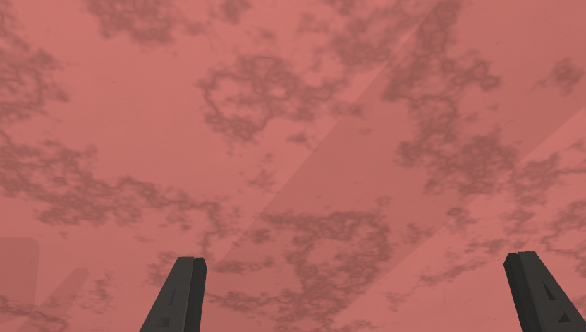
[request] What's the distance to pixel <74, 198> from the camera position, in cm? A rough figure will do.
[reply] approximately 26cm
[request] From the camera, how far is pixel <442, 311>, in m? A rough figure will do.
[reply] approximately 0.35m
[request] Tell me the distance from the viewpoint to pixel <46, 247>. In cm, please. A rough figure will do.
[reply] approximately 29cm
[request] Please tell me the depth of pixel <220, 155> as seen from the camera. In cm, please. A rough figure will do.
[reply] approximately 24cm
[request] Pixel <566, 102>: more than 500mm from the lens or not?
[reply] no
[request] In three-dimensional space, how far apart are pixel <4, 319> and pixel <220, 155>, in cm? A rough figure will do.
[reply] approximately 20cm
